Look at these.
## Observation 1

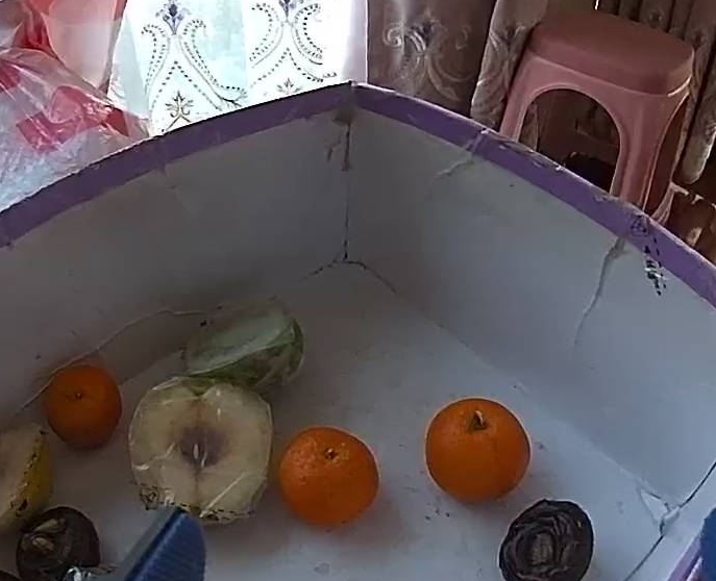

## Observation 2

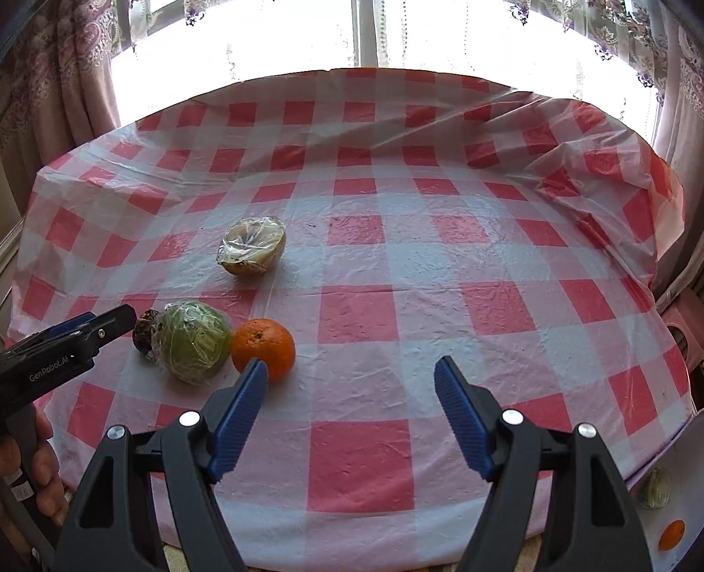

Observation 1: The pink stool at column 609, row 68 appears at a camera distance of 94.8 cm.
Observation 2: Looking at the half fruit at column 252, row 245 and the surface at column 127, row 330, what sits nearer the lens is the surface at column 127, row 330.
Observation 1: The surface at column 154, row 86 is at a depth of 107.3 cm.
